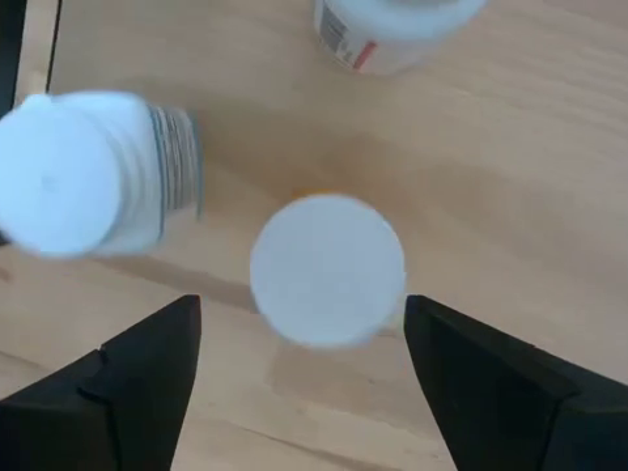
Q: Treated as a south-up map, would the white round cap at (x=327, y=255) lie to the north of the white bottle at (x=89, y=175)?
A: yes
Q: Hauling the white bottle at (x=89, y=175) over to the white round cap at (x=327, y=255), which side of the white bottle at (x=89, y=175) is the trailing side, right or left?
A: left
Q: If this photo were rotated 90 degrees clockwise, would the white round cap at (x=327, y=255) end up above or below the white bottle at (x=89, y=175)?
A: below
